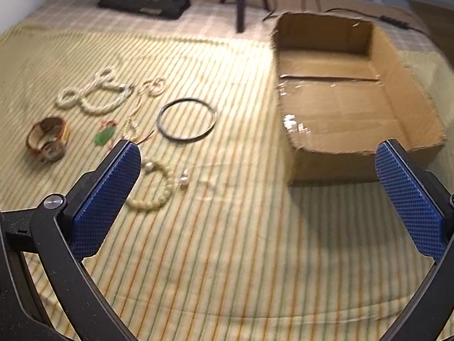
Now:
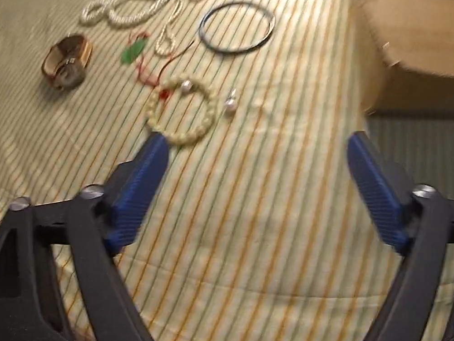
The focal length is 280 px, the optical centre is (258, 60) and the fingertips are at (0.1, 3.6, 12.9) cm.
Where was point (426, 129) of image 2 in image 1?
[339, 192]
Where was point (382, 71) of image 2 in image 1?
[293, 153]
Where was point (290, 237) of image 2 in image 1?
[235, 274]
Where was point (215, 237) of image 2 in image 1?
[178, 276]
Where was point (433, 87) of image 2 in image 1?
[336, 162]
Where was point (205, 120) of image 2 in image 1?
[165, 192]
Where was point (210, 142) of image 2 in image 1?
[170, 207]
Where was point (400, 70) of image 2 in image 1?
[305, 151]
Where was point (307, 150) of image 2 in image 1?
[243, 212]
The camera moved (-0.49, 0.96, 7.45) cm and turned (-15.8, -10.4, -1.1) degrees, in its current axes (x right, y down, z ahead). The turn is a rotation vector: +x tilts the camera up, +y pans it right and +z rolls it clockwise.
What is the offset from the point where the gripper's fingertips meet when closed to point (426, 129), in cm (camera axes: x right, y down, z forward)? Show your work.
In image 1: (339, 192)
Lens distortion: too large to triangulate
Depth by eye ≈ 18.7 cm
Right of the camera ≈ 13.3 cm
Down from the camera ≈ 5.5 cm
From the fingertips = (right, down, depth) - fingertips = (13.3, 5.5, 18.7) - (0.1, 3.6, 12.9) = (13.2, 1.9, 5.8) cm
Between the fingers? no
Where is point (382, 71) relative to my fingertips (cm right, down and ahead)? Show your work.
In image 1: (293, 153)
Lens distortion: too large to triangulate
Depth by eye ≈ 15.7 cm
Right of the camera ≈ 7.5 cm
Down from the camera ≈ 0.7 cm
From the fingertips = (right, down, depth) - fingertips = (7.5, 0.7, 15.7) - (0.1, 3.6, 12.9) = (7.4, -2.9, 2.8) cm
Between the fingers? no
